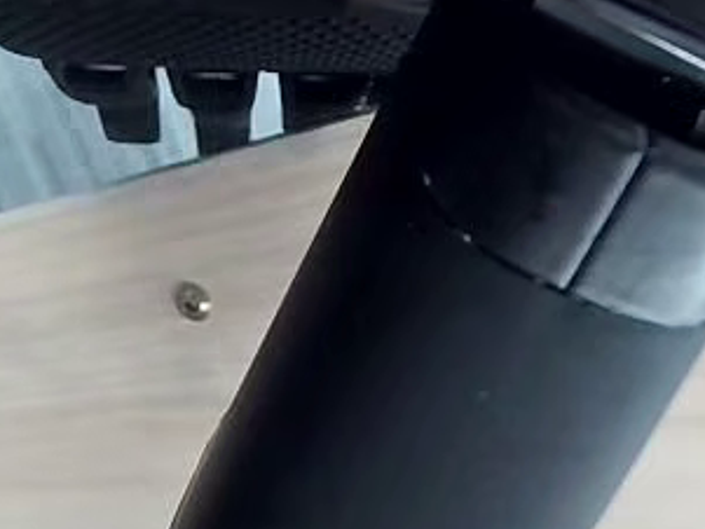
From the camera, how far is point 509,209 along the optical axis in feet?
0.174

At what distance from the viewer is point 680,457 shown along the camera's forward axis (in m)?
0.176

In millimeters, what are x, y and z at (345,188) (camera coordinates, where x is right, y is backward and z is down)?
(-1, -61, -7)

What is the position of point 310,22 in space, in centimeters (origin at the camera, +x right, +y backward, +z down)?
(-0.4, -7.1, -2.4)

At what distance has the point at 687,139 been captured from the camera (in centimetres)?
5.4

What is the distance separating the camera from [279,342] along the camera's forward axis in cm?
6.5

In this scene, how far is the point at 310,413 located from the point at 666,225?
0.104 ft

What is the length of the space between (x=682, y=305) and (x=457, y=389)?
1.8 cm

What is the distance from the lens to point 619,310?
54mm

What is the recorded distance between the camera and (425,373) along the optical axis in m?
0.056

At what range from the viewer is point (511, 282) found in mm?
54

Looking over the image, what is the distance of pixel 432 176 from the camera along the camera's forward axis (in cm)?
5.4

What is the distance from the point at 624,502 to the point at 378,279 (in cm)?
15.7

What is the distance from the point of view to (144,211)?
21.6 centimetres

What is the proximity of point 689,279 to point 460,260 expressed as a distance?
0.057 feet

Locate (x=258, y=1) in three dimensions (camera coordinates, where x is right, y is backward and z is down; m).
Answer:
(-0.009, -0.066, -0.025)

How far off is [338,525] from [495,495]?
14 mm
